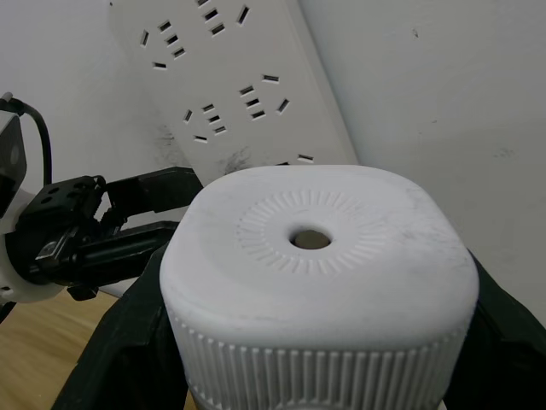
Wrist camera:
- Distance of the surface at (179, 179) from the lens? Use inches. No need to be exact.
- Approximately 8 in.
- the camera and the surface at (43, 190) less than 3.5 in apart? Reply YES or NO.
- NO
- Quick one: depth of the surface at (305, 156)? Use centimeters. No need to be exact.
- I'd say 17 cm.
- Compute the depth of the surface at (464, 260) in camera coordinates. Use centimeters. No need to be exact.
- The camera is 6 cm from the surface at (464, 260).
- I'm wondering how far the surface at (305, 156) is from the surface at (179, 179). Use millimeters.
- approx 88 mm
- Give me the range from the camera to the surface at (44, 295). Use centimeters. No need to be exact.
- Its depth is about 19 cm.
